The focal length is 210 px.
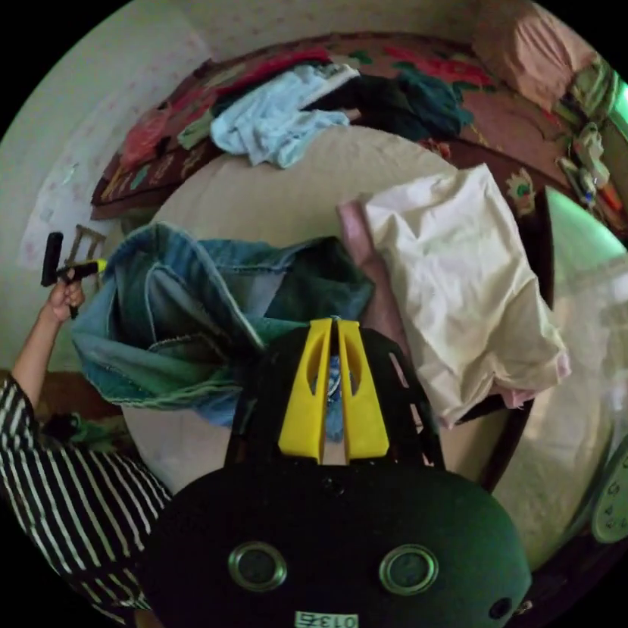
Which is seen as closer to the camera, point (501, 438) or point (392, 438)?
point (392, 438)

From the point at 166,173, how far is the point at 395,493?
1.199 metres

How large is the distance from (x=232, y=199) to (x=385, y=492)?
0.562 metres

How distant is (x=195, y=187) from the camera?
51.0 cm

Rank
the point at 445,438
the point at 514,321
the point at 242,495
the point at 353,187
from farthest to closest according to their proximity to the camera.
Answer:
the point at 353,187 → the point at 445,438 → the point at 514,321 → the point at 242,495

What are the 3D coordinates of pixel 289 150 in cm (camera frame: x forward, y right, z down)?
(41.1, -6.5, -38.1)

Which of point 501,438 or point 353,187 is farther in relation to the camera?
point 353,187

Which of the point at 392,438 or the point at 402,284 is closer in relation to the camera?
the point at 392,438

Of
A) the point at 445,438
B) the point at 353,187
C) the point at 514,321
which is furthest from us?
the point at 353,187

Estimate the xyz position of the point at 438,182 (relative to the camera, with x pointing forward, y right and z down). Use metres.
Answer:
(0.212, 0.156, -0.171)

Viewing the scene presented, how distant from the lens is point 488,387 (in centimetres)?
18.6

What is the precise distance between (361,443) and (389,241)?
8.96 inches

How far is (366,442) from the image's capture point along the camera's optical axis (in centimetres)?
5.8

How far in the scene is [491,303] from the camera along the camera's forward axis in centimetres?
19.4

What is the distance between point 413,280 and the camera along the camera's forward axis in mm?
216

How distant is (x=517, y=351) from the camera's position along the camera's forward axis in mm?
171

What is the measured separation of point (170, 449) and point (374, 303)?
599 mm

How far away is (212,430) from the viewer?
0.377m

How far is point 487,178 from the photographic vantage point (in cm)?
19.3

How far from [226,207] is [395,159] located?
0.391 m

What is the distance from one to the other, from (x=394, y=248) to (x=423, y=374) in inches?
5.95

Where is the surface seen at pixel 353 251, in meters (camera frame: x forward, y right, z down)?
(0.268, 0.051, -0.083)

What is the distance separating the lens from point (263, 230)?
0.406m
